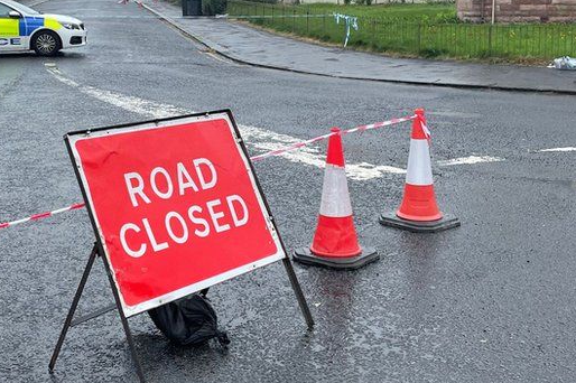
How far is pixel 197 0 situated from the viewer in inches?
1872

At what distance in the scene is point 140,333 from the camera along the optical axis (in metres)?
5.19

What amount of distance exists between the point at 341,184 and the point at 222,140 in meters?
1.30

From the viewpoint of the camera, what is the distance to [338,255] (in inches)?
250

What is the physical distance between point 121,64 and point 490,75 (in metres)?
8.12

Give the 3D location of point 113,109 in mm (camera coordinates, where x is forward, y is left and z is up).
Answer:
(13655, 2555, 1206)

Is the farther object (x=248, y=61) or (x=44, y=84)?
(x=248, y=61)

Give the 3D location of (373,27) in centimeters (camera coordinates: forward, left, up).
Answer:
(2466, -223, 428)

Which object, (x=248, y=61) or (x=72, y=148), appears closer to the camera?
(x=72, y=148)

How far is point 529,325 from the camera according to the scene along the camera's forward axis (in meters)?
5.36

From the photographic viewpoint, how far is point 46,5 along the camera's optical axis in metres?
71.7

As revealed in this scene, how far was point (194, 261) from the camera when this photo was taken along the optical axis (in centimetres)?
474

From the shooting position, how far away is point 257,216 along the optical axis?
17.0ft

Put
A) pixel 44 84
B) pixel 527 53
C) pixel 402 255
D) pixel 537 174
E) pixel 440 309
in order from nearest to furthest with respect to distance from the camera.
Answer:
pixel 440 309, pixel 402 255, pixel 537 174, pixel 44 84, pixel 527 53

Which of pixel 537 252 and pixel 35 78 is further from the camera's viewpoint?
pixel 35 78

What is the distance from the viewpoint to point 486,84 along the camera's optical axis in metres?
17.3

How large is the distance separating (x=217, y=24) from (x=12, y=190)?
32.3m

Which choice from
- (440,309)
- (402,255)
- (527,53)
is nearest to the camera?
(440,309)

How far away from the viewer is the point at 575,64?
19.3 m

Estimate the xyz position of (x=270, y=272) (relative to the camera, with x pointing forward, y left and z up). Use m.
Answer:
(6.30, 0.12, -0.54)

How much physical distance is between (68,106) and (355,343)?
9.68 metres

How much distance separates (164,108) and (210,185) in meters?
9.12

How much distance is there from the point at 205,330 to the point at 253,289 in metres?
1.01
